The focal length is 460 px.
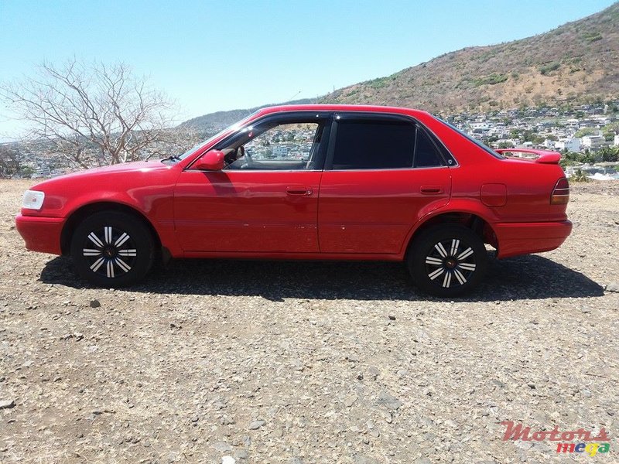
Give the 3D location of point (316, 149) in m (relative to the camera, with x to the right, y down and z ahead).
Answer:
(0.07, -0.74, 4.12)

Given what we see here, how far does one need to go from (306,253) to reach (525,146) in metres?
18.8

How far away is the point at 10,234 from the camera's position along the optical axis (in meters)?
5.94

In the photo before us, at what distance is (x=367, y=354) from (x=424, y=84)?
71.6 meters

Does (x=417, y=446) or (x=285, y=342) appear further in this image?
(x=285, y=342)

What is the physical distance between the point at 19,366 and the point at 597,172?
14225 mm

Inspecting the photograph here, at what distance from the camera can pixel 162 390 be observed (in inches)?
107

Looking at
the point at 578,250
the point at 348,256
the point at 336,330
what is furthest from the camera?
the point at 578,250

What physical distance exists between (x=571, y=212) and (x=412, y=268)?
16.6 feet

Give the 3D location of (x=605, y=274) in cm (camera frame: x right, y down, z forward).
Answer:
(310, 45, 484)

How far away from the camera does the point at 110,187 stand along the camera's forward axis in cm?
405

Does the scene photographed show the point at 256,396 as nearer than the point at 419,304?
Yes

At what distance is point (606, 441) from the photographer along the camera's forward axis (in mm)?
2348

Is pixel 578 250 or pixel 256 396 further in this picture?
pixel 578 250

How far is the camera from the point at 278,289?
14.0 feet

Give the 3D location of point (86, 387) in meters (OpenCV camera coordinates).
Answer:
(-1.32, 0.92, 2.72)

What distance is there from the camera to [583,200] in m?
9.08

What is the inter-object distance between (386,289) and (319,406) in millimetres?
1928

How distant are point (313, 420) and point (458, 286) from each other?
2196mm

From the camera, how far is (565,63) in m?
57.9

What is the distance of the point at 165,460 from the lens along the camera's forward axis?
218 centimetres

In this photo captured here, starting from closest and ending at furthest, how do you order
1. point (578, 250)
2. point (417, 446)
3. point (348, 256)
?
point (417, 446), point (348, 256), point (578, 250)

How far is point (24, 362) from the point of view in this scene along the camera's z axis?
9.71 feet
